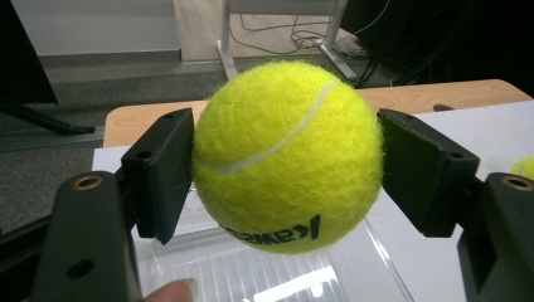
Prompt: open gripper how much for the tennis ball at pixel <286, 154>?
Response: about 6.7 cm

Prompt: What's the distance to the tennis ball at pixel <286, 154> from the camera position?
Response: about 8.0 cm

